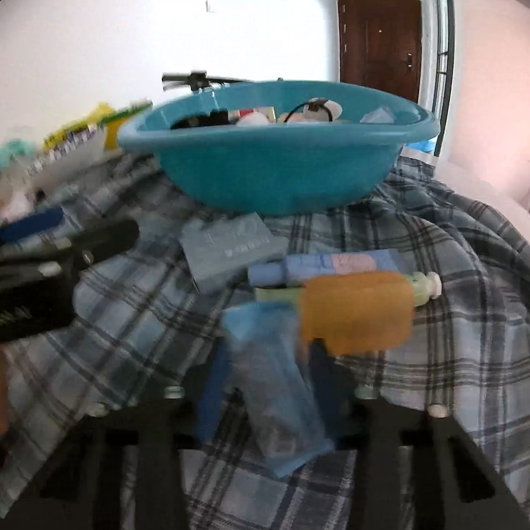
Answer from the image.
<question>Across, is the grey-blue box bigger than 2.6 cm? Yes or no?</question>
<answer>yes</answer>
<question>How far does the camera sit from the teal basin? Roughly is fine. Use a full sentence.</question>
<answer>The teal basin appears at a camera distance of 17 cm.</answer>
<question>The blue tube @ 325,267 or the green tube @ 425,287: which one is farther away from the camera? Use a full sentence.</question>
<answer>Looking at the blue tube @ 325,267 and the green tube @ 425,287, the one further back is the blue tube.</answer>
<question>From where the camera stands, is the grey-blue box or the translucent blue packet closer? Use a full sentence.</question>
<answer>For the grey-blue box versus the translucent blue packet, closer to the camera is the translucent blue packet.</answer>
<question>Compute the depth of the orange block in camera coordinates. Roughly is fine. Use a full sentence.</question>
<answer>The estimated depth of the orange block from the camera is 12 cm.</answer>
